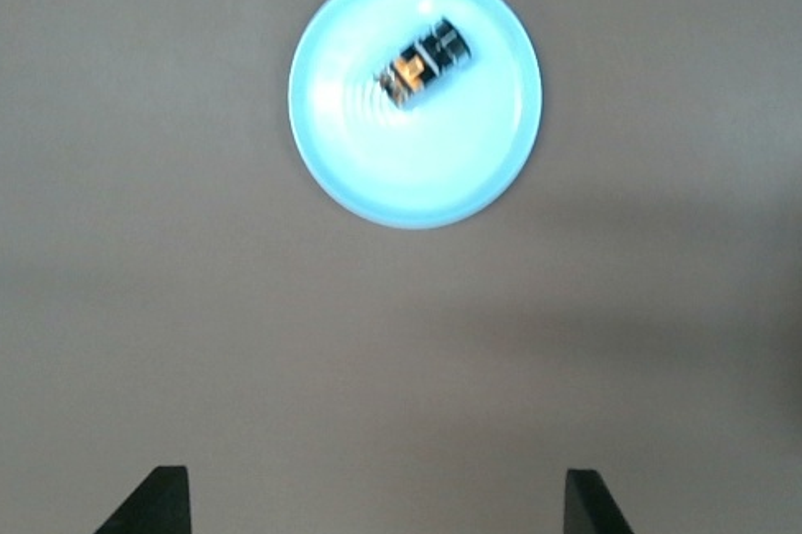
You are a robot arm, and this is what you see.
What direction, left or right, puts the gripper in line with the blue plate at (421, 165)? right
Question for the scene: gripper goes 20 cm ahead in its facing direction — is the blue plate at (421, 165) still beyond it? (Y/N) Y
